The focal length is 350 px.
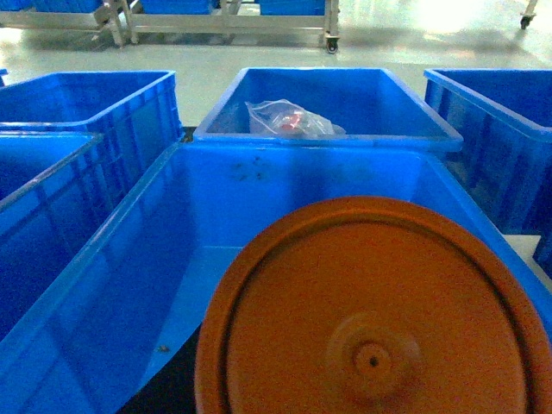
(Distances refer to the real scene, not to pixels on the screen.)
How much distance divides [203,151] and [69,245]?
0.639 feet

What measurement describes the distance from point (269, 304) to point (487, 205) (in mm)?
598

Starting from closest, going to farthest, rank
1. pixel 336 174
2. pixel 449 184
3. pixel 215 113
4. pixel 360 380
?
pixel 360 380, pixel 449 184, pixel 336 174, pixel 215 113

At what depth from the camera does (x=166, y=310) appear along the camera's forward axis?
15.58 inches

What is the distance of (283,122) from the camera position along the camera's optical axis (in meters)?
0.674

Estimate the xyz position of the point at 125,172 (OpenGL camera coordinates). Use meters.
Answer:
(-0.268, 0.074, -0.590)

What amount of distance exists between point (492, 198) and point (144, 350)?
1.814ft

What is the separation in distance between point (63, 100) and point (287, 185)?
75.7 centimetres

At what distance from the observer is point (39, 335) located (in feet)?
0.651

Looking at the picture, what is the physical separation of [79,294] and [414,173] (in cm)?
38.0

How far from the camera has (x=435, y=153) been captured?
438mm

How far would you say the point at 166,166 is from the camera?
39.1 centimetres

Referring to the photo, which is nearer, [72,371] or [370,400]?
[370,400]

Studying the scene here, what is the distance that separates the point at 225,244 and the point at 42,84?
68.4cm

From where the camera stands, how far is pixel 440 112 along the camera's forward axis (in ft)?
2.514

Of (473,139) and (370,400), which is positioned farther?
(473,139)

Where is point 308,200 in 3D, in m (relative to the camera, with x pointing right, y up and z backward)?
(0.035, 0.020, -0.465)

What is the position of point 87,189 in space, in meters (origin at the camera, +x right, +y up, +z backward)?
(-0.252, 0.034, -0.446)

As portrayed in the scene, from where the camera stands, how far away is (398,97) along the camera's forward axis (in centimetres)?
68.7

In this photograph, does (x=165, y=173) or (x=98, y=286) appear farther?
(x=165, y=173)

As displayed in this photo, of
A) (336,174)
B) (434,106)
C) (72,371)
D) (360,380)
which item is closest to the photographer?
(360,380)

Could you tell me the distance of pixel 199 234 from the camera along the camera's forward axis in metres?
0.492

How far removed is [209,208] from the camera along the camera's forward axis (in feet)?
1.559
